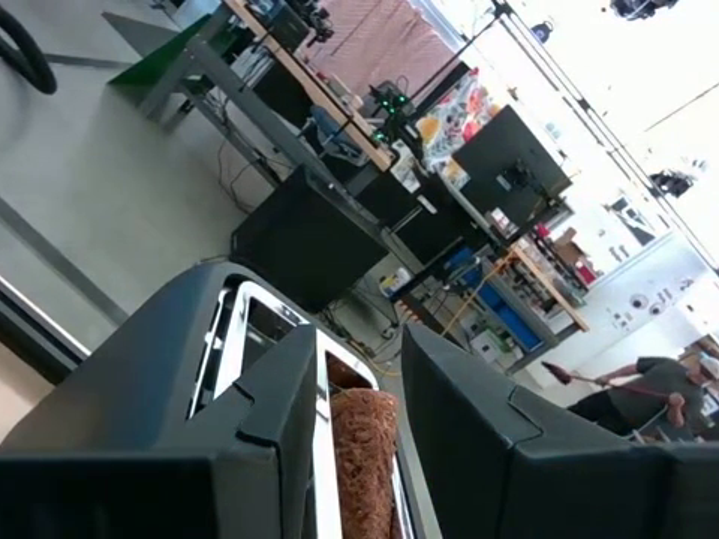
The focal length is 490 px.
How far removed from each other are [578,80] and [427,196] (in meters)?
1.551

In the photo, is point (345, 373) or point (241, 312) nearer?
point (241, 312)

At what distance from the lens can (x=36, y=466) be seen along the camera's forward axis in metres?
0.033

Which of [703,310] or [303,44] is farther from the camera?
[703,310]

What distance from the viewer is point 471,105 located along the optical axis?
286.3 centimetres

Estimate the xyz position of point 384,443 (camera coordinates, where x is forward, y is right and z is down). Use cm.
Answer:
(20.3, 1.0, 7.2)

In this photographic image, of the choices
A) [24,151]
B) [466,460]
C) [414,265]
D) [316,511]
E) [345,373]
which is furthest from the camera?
[414,265]

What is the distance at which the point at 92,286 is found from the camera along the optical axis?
1.554 m

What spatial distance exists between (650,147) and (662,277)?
1060 millimetres

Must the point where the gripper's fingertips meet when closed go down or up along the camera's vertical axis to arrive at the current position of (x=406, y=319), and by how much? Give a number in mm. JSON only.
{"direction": "down", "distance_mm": 335}

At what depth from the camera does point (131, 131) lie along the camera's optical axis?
2469mm

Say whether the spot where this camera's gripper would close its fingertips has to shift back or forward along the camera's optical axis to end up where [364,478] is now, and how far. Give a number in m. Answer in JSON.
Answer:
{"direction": "forward", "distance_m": 0.080}

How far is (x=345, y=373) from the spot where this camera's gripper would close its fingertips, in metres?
0.131

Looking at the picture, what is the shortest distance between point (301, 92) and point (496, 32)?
5.842 ft

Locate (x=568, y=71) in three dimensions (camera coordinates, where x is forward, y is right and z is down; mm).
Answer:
(3425, 1428, -1363)

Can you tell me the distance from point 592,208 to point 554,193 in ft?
4.016

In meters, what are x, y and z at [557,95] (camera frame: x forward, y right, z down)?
(3.492, 1.383, -1.222)

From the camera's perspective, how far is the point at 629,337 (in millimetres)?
4192

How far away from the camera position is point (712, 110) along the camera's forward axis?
3.475 meters

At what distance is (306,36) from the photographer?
6.634 feet

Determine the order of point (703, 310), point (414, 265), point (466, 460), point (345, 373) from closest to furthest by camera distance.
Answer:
point (466, 460), point (345, 373), point (414, 265), point (703, 310)

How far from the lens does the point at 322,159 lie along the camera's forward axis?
2414mm

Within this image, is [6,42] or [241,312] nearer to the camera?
[241,312]

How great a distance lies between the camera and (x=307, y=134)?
7.779ft

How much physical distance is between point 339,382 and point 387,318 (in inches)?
120.75

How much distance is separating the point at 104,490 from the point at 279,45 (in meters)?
2.156

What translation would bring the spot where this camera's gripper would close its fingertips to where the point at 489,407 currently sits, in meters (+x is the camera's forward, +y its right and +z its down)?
(-0.041, 0.015, 0.001)
